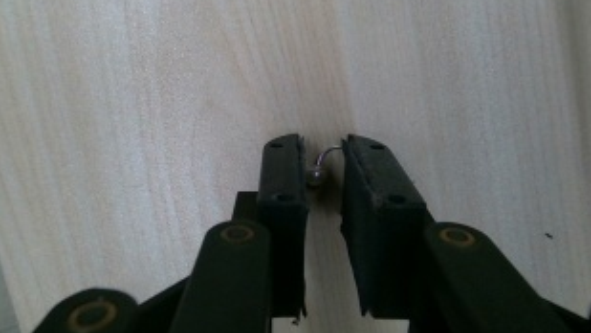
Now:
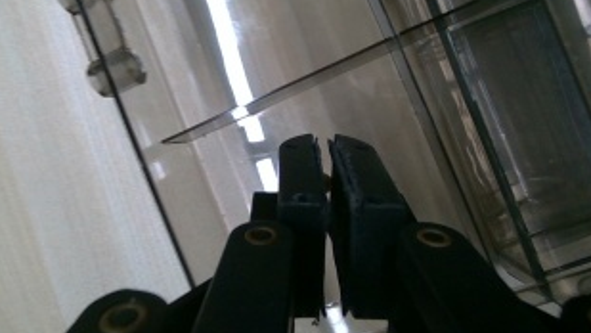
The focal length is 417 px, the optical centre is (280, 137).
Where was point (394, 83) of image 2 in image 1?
out of view
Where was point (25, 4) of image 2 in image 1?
out of view
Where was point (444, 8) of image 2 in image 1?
out of view
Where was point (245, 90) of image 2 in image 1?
out of view
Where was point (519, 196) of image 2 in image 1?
out of view
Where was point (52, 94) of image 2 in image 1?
out of view
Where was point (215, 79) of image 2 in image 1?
out of view
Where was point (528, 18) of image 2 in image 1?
out of view
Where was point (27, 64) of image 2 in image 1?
out of view
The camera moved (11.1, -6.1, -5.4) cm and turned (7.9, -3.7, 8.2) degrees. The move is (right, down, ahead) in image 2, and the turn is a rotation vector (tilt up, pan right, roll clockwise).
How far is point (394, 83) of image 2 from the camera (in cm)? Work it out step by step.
Same point in image 1: out of view, so can't triangulate
Depth ≈ 14.7 cm
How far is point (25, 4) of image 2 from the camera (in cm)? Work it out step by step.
Same point in image 1: out of view, so can't triangulate
Depth ≈ 16.1 cm
